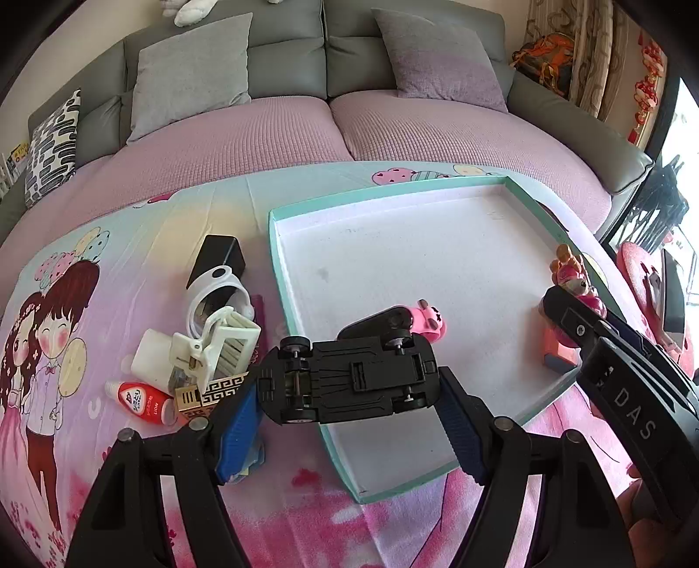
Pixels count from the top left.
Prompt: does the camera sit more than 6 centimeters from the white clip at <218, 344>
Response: yes

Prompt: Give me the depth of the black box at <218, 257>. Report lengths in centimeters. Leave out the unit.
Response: 18.7

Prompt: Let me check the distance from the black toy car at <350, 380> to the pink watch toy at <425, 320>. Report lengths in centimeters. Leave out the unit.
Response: 6.1

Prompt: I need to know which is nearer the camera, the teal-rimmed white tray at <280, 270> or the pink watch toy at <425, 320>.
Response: pink watch toy

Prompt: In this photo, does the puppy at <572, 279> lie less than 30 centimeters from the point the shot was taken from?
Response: yes

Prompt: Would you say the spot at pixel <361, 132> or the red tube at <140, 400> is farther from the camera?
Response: spot at pixel <361, 132>

